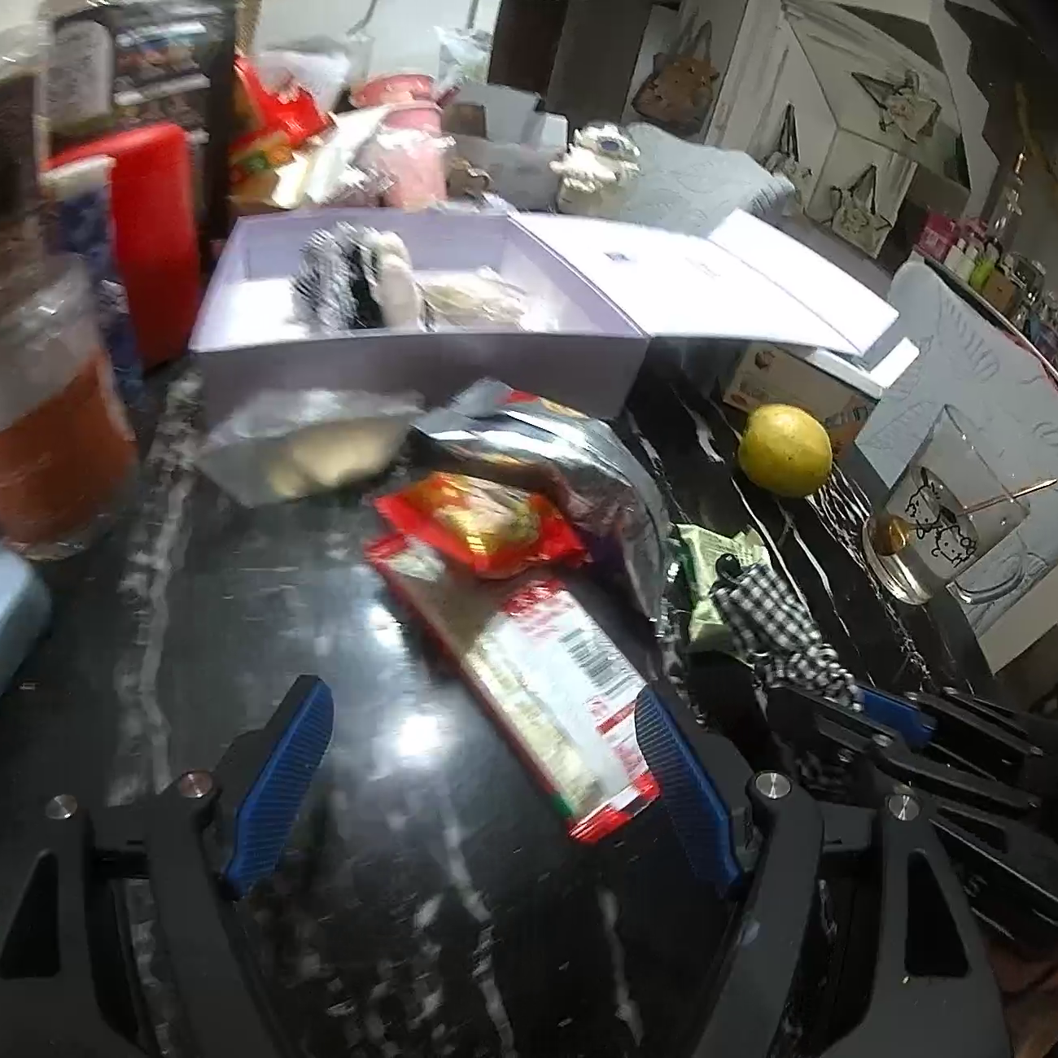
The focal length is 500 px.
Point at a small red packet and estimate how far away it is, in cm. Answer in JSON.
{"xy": [487, 526], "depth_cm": 15.3}
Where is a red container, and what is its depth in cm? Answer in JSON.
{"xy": [157, 255], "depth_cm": 20.5}
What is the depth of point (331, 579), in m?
0.187
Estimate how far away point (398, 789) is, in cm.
14.4
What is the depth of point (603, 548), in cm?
19.0
